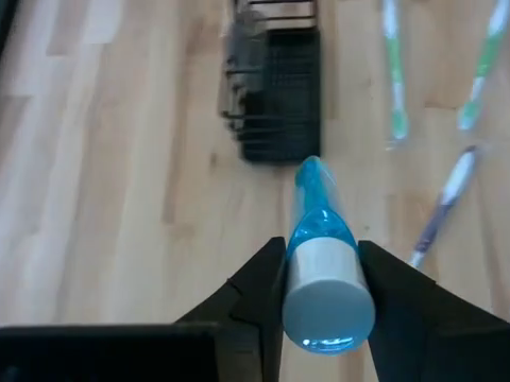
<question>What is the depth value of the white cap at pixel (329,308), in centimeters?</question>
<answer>8.0 centimeters</answer>
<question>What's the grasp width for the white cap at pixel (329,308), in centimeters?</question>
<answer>2.0 centimeters</answer>
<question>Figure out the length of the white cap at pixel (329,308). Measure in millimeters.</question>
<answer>29 millimeters</answer>
